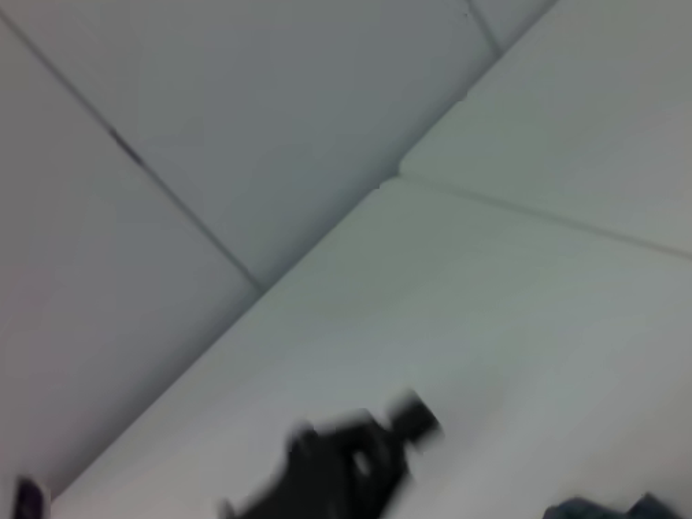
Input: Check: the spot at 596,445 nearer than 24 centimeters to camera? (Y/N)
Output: N.
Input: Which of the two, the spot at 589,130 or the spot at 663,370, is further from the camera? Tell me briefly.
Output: It's the spot at 589,130.
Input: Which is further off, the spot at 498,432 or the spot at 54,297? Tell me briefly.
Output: The spot at 54,297 lies farther out.
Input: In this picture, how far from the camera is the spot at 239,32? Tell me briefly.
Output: The depth is 80.4 centimeters.
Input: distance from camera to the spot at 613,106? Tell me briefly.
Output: 75.1 centimeters.
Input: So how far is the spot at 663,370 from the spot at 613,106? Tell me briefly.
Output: I get 32.1 centimeters.
